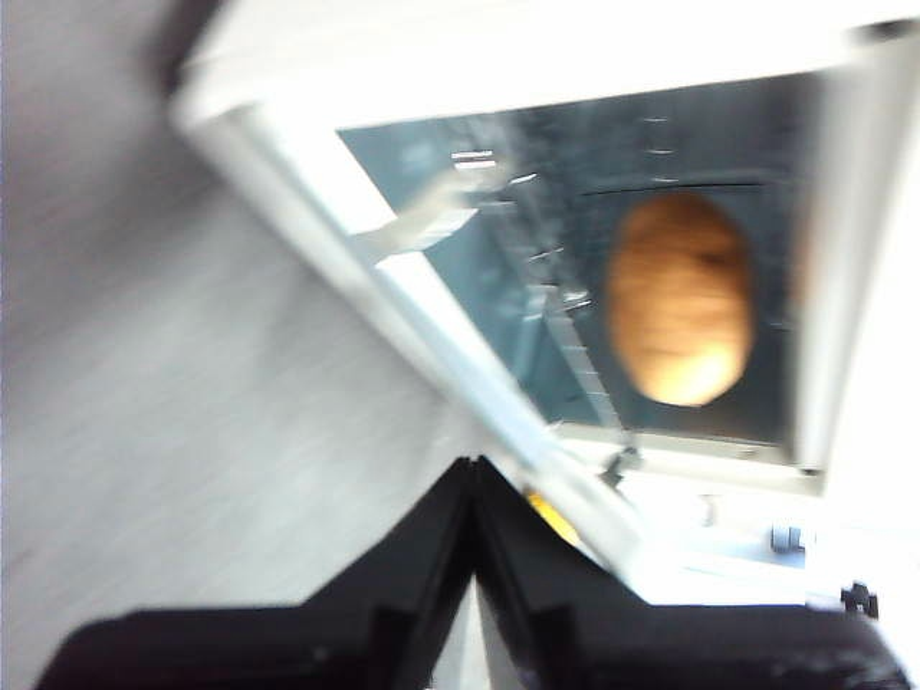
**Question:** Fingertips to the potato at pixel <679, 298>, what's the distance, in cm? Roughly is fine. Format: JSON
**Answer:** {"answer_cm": 16}

